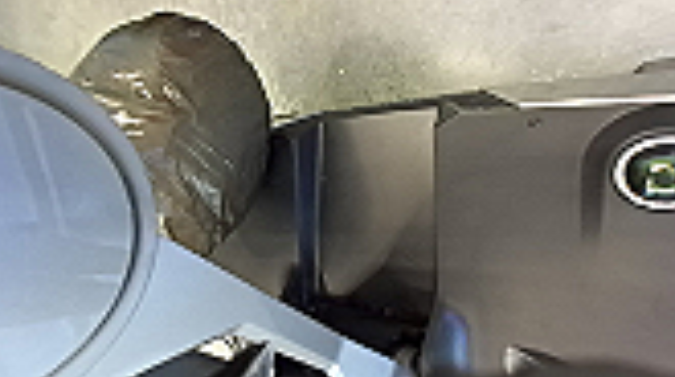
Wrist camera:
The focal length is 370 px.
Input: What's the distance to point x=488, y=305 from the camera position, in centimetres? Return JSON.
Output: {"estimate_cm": 34.7}
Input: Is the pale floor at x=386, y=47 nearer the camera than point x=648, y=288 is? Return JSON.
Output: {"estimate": false}
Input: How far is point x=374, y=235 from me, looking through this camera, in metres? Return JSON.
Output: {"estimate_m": 0.467}
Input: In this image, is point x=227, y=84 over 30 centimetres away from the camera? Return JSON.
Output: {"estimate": true}
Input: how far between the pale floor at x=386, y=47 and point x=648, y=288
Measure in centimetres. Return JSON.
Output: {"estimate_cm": 51.7}
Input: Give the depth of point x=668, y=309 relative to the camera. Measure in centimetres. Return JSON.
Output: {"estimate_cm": 27.2}
